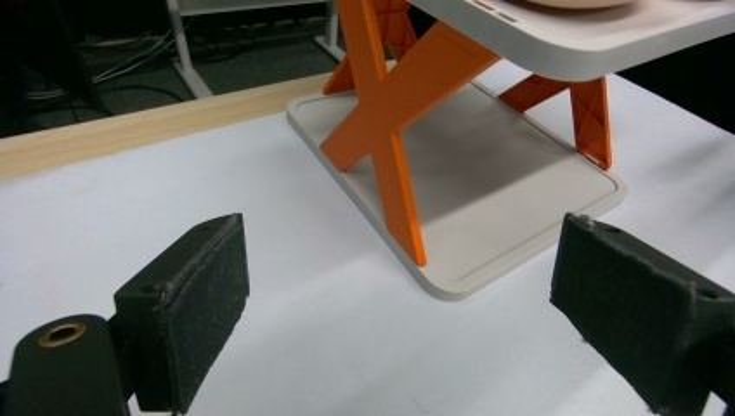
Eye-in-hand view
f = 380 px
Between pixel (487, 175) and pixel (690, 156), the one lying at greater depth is pixel (690, 156).
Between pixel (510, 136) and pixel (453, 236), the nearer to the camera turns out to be pixel (453, 236).
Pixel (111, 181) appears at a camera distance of 11.6 in.
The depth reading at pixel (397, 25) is 15.2 in.
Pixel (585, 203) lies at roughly 12.8 in from the camera.
